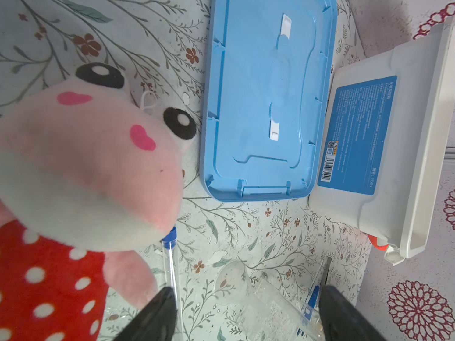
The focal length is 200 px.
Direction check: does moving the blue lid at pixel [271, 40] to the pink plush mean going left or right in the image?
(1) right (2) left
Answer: 2
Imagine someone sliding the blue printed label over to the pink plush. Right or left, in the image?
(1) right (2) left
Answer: 2
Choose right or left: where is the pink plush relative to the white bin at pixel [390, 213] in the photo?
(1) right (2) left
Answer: 2
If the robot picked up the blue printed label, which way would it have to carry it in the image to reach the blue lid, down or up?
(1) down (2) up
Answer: 2
